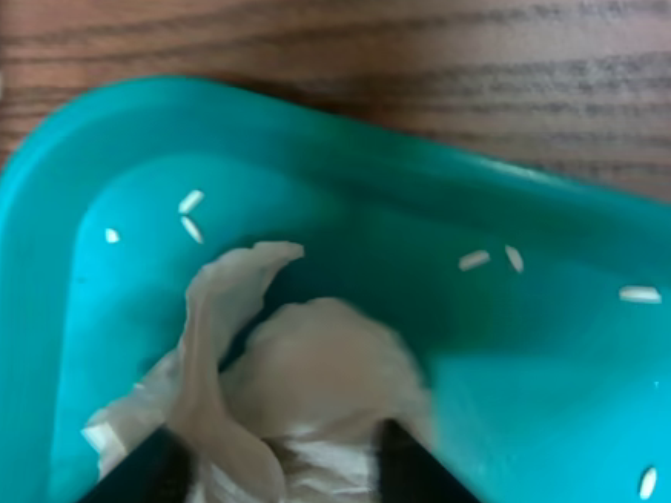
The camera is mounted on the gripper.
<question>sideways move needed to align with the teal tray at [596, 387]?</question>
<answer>right 2.6 inches</answer>
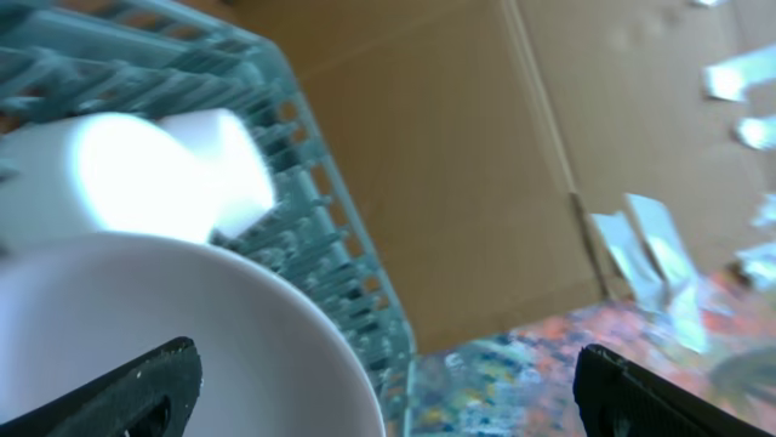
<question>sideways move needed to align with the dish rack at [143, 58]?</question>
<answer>left 9.1 inches</answer>
